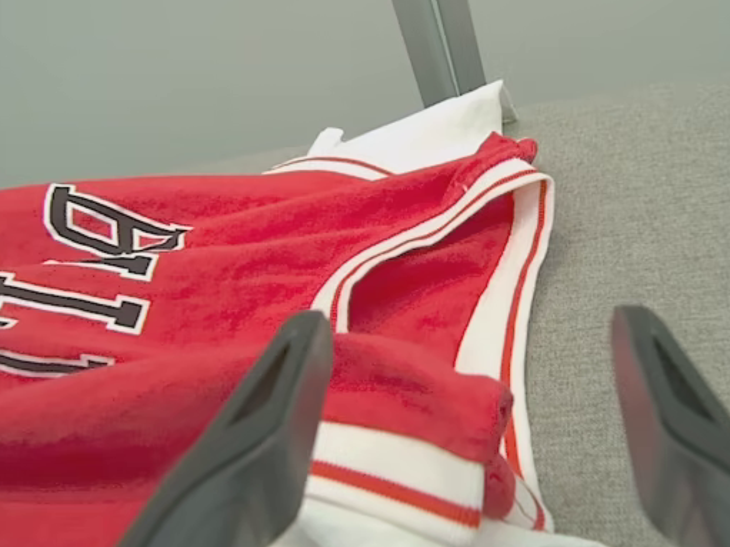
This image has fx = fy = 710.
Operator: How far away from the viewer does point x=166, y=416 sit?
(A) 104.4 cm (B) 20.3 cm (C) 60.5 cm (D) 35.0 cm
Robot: (B)
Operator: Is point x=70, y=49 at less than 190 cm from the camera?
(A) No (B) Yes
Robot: (B)
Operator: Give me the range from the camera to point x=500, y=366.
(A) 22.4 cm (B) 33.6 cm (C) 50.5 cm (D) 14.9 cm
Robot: (A)
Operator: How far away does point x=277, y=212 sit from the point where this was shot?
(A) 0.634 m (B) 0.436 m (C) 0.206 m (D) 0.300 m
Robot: (D)
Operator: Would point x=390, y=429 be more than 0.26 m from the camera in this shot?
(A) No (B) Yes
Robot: (A)
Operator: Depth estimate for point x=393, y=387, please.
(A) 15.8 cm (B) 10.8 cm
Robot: (A)
